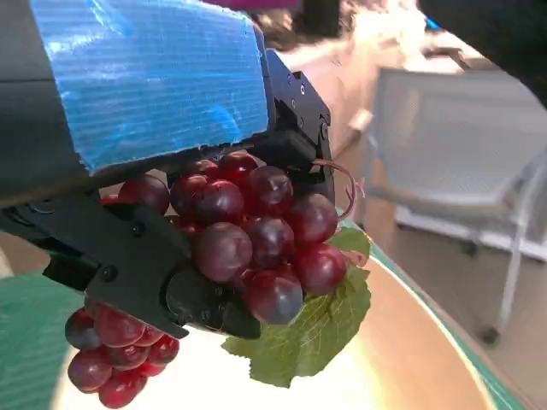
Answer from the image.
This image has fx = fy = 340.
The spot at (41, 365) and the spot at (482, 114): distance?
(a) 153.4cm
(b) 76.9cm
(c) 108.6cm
c
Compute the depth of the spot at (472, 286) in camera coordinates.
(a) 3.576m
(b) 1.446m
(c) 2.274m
b
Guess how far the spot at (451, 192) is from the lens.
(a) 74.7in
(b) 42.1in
b
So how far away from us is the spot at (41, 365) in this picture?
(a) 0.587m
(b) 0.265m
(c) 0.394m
b
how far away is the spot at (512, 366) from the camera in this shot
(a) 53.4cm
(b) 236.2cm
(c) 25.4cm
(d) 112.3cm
d
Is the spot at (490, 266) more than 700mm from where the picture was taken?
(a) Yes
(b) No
a
